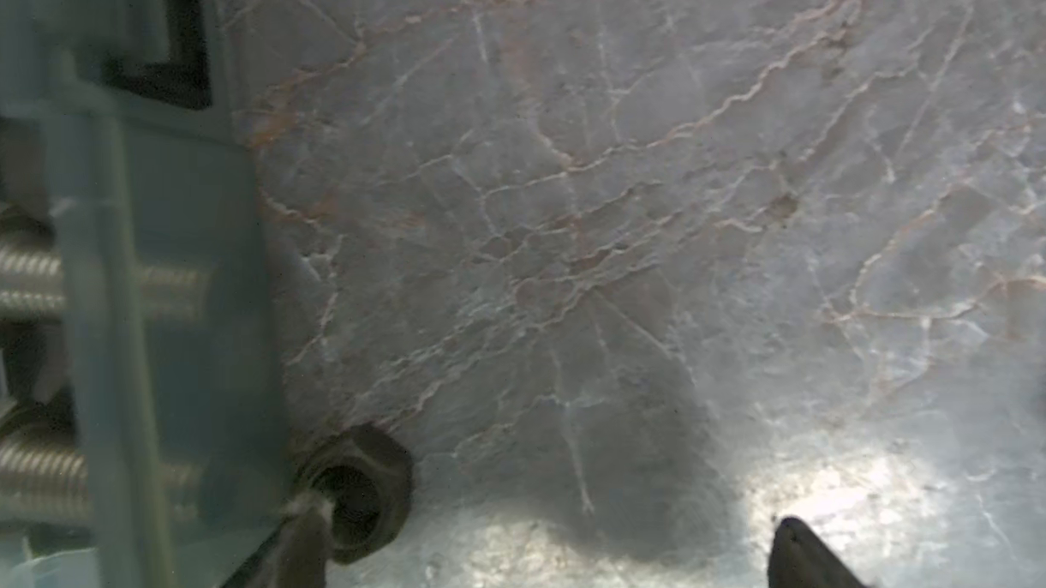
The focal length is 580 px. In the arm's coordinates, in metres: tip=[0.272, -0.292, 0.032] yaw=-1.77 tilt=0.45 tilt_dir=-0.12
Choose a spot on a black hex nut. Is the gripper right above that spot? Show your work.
Black hex nut: pixel (358, 496)
Spot straight below the gripper: (545, 471)
Gap right in the image ~ -0.038 m
Gap up in the image ~ -0.003 m
Image right, in the arm's axes = (cos(yaw), sin(yaw)) = (cos(-1.77), sin(-1.77)) = (-0.198, -0.980)
Image up, in the arm's axes = (-sin(yaw), cos(yaw)) = (0.980, -0.198)
Move = gap right * image right + gap up * image up = -0.038 * (-0.198, -0.980) + (-0.003) * (0.980, -0.198) = (0.005, 0.038) m
New position = tip + move = (0.272, -0.292) + (0.005, 0.038) = (0.277, -0.254) m
Length of the move = sqrt(0.005**2 + 0.038**2) = 0.038 m
Lined up (within 0.02 m)? 0.038 >= 0.02, so no
